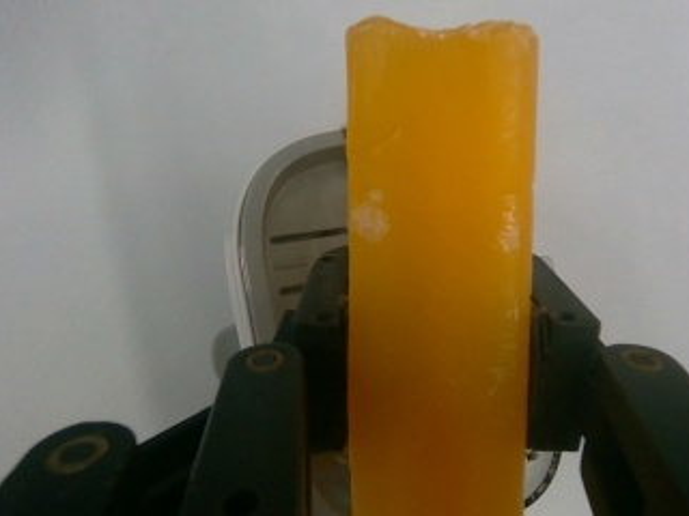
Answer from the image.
Question: Camera-to-point column 580, row 317 range (millimetres)? Roughly is fine. Leave out the unit.
Answer: 74

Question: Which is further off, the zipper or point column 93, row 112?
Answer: no zipper visible

Question: I want to know how far the dish is from the camera. (Unit: millimetres) Roughly is fine. Leave out the unit.
Answer: 145

Question: What's the camera depth reading for the orange soap bar (millimetres)? Roughly is fine. Leave out the unit.
Answer: 72

